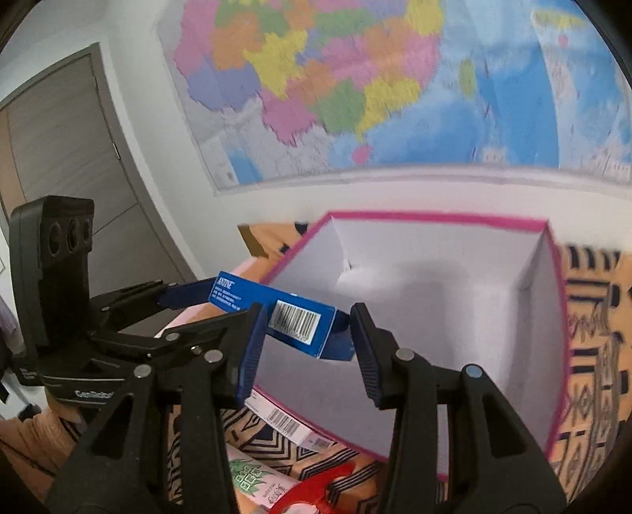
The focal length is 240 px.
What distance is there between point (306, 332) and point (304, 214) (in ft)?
1.25

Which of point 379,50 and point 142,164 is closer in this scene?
point 379,50

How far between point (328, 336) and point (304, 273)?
0.20 meters

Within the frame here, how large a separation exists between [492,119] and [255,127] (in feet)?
1.30

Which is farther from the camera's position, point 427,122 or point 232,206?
point 232,206

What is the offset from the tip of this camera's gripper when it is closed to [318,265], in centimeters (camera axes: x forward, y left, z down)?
(20.3, -1.5, -1.3)

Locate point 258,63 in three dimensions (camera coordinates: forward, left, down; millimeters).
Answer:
(320, 81, -313)

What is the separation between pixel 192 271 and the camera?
137.4cm

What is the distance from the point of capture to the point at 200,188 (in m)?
0.74

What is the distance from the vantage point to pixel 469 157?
0.731ft

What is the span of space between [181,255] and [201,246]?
0.30 m

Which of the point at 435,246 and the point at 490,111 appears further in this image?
the point at 435,246

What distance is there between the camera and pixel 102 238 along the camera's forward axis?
0.94 m

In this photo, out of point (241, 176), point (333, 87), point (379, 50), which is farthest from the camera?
point (241, 176)

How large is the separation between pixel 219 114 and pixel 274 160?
18.7 cm

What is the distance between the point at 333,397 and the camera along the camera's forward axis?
22.5cm

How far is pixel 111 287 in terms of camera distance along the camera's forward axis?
3.246ft

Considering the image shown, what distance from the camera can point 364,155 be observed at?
0.32 meters

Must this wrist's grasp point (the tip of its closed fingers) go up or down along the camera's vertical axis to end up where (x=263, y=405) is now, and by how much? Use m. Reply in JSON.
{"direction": "down", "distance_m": 0.098}

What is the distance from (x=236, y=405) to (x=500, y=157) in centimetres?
31.3

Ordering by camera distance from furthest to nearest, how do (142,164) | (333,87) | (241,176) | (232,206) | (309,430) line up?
(142,164) > (232,206) > (241,176) > (333,87) > (309,430)

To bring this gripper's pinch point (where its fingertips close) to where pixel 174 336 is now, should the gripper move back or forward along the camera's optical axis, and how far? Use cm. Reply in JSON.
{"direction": "back", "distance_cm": 2.6}

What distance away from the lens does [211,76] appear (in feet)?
1.32

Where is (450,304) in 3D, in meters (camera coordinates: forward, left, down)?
(0.253, -0.176, 0.068)

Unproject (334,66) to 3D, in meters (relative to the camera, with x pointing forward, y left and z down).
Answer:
(0.258, -0.037, -0.243)

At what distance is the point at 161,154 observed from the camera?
830 mm

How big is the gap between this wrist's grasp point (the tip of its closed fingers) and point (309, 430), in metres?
0.10
